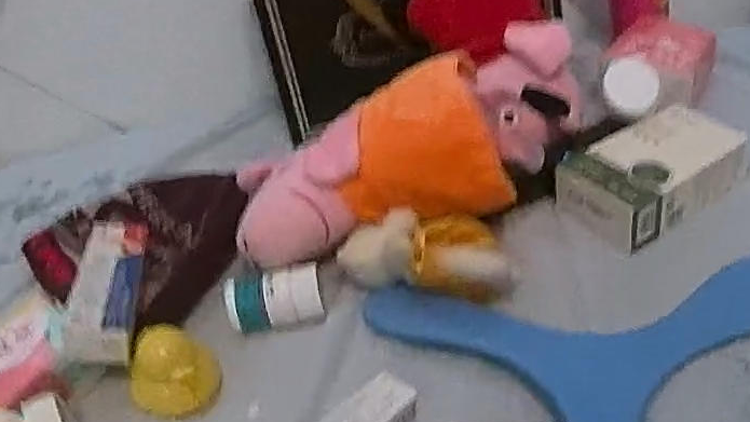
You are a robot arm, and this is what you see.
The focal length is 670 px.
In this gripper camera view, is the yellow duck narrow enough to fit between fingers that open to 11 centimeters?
yes
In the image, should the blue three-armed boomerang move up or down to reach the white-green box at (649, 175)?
up
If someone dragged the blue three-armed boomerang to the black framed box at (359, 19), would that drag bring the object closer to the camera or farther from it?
farther
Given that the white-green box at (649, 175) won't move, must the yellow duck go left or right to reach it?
right
